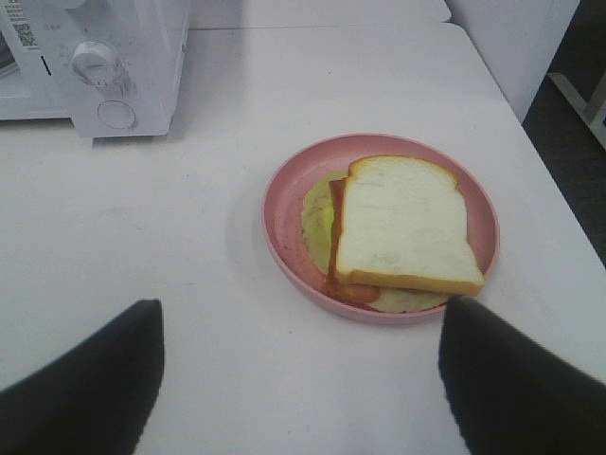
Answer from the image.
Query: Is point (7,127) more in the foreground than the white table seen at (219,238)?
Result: No.
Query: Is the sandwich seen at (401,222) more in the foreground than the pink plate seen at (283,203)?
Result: Yes.
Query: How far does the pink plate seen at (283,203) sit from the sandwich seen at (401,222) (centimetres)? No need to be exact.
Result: The distance is about 12 cm.
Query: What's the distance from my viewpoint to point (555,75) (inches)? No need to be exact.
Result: Approximately 76 in.
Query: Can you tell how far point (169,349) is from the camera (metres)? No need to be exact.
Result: Approximately 0.37 m.
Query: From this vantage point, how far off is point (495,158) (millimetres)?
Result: I'd estimate 516 mm.
